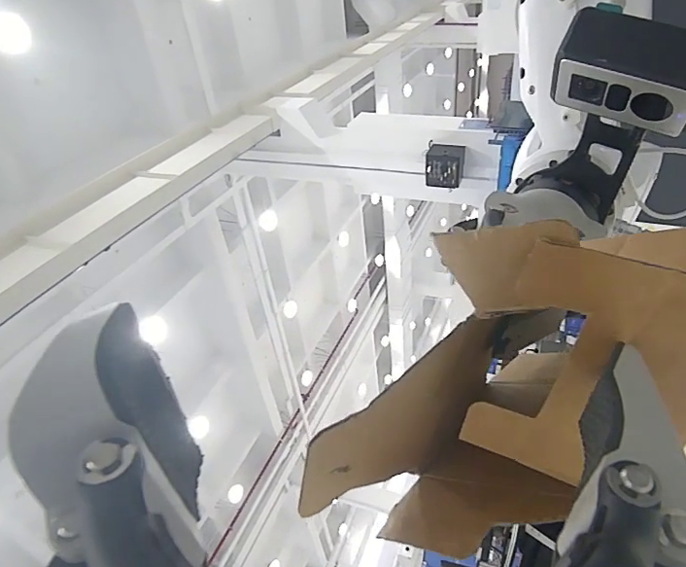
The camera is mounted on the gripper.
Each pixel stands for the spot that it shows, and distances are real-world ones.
Next, the distance between pixel x=374, y=379 and pixel x=161, y=320.
about 5.51 m

So how far away from us is pixel x=255, y=344 in this picture?
about 9.86 m

Distance of pixel x=161, y=320 from the lens?
about 8.31 m

I'd like the distance from the camera to pixel x=156, y=212.
about 6.86 m

